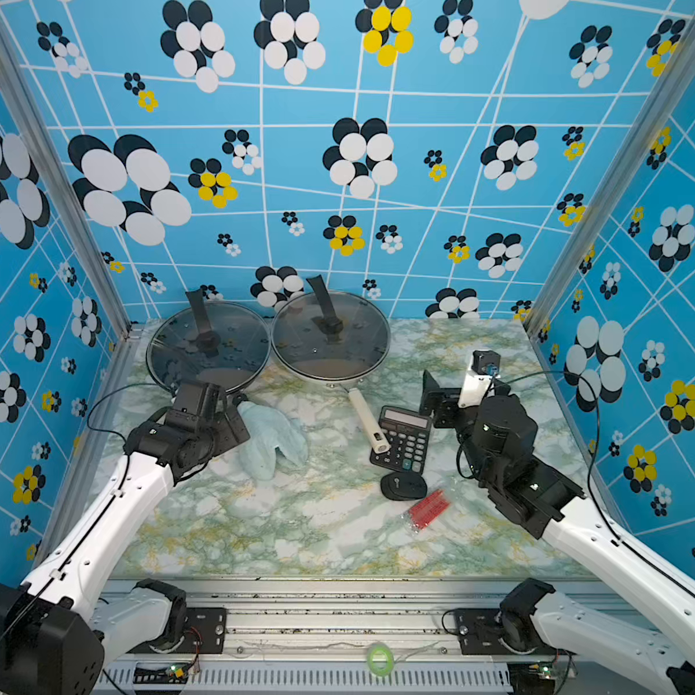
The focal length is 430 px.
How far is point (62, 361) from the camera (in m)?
0.986
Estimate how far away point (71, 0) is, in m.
0.694
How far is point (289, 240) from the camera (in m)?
1.057
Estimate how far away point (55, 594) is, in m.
0.405
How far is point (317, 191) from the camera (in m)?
0.959
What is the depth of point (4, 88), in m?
0.764
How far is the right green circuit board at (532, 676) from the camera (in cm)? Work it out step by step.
Edges: (510, 676), (555, 676)
Physical size ≈ 7.3 cm
Apparent size = 555 − 510 = 45 px
Depth = focal length × physical size ÷ apparent size = 430 × 7.3 ÷ 45 = 69.8 cm
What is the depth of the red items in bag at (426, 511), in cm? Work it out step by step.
Edges: (407, 526), (446, 496)
Physical size ≈ 10.4 cm
Apparent size = √((446 − 407)² + (526 − 496)²) = 49 px
Depth = focal length × physical size ÷ apparent size = 430 × 10.4 ÷ 49 = 91.3 cm
